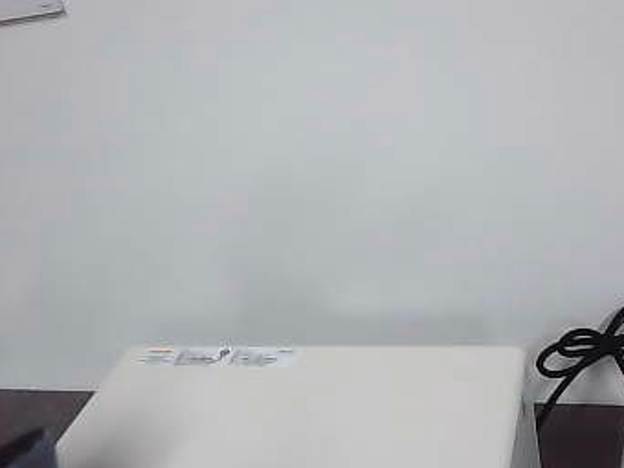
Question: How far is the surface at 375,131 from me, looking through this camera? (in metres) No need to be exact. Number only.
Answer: 0.75

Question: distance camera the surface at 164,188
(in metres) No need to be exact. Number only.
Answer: 0.84

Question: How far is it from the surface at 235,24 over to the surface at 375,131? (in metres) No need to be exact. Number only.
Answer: 0.15

